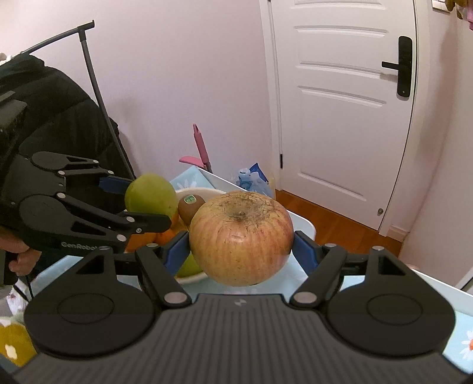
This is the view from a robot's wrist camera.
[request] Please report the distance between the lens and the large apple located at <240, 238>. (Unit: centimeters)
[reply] 11.1
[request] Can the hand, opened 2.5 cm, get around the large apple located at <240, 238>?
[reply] No
